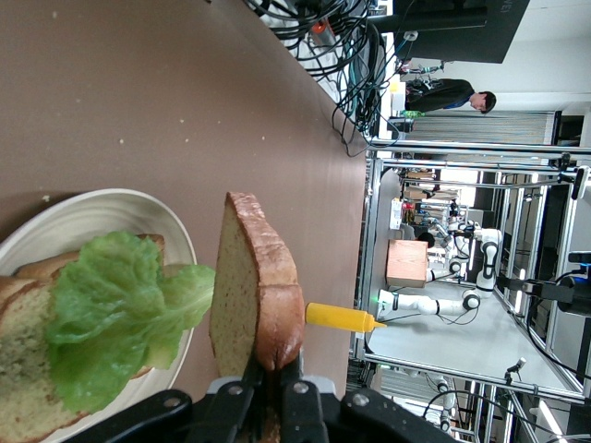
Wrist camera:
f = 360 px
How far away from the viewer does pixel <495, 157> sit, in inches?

It's roughly 54.7 in from the lens.

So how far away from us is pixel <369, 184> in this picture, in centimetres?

I'd say 209.0 cm.

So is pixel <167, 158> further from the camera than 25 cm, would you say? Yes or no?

Yes

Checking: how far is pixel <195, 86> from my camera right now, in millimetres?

355 mm.

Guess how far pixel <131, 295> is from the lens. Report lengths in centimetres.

The camera is 23.9 cm from pixel <131, 295>.

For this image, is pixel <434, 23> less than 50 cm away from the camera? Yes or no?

No

